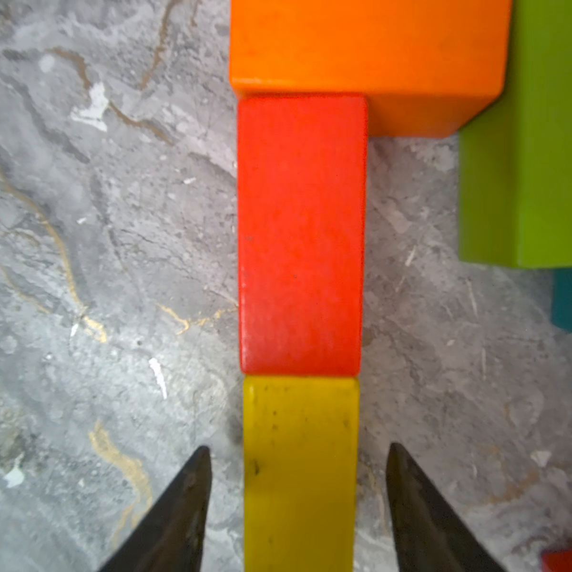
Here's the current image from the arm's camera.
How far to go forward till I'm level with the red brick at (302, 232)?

0.8 centimetres ahead.

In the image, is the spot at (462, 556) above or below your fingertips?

The spot at (462, 556) appears below the fingertips in the image.

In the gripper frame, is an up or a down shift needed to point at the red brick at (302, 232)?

Move up.

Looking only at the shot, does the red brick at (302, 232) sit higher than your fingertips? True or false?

True.

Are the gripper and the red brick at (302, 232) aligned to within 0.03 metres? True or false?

False

